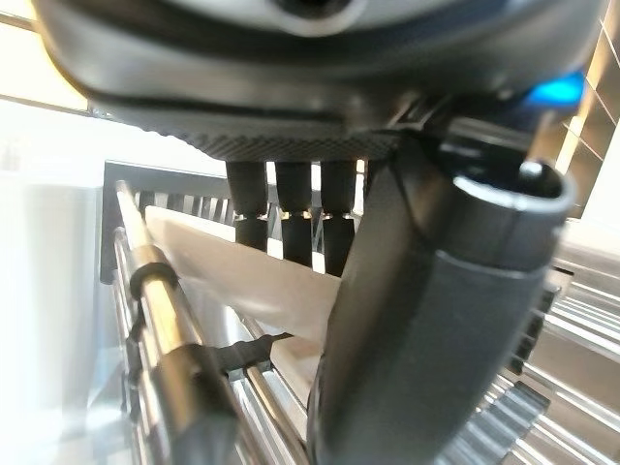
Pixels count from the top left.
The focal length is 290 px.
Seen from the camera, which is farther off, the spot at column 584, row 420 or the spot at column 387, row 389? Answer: spot at column 584, row 420
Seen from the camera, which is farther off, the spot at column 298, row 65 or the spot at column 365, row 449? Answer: spot at column 365, row 449
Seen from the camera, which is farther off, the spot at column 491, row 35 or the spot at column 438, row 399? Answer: spot at column 438, row 399
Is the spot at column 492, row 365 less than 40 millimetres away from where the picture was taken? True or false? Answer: False
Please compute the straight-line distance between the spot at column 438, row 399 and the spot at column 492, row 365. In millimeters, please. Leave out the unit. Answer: 14
